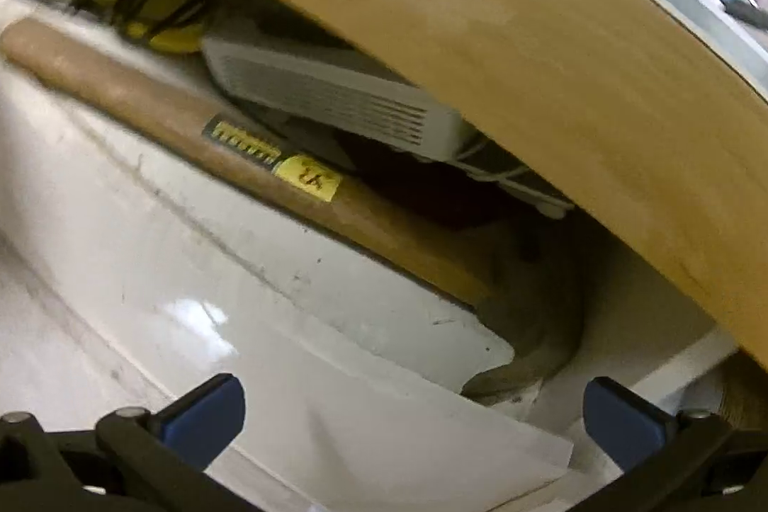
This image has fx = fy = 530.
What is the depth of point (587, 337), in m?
0.22
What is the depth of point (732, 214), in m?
0.10
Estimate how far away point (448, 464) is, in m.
0.20
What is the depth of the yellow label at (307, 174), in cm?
23.1
